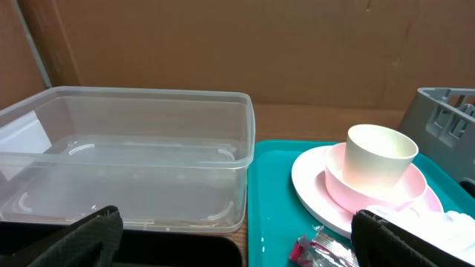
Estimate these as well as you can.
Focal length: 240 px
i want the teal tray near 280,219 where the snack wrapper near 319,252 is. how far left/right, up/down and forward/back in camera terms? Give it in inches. 0.8 inches right; 0.0 inches down; 3.2 inches back.
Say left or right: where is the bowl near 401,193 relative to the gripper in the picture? Right.
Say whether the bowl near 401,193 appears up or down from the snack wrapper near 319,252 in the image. Up.
